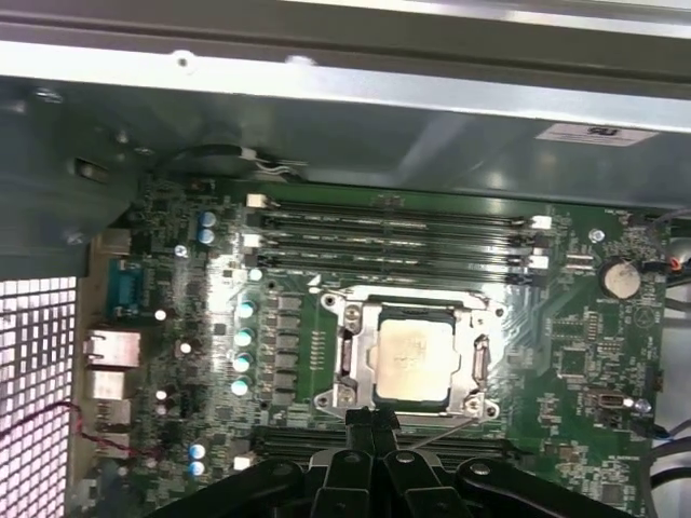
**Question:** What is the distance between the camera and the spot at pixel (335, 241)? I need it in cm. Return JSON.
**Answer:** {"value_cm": 23.5}

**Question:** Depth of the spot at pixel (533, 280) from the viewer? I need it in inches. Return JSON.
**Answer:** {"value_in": 8.8}

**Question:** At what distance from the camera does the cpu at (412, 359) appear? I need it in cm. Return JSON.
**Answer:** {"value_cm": 23.0}

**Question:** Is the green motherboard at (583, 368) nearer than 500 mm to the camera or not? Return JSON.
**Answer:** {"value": true}

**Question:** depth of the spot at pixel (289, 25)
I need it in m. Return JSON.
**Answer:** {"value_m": 0.084}

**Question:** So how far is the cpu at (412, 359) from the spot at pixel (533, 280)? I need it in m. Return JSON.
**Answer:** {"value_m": 0.076}

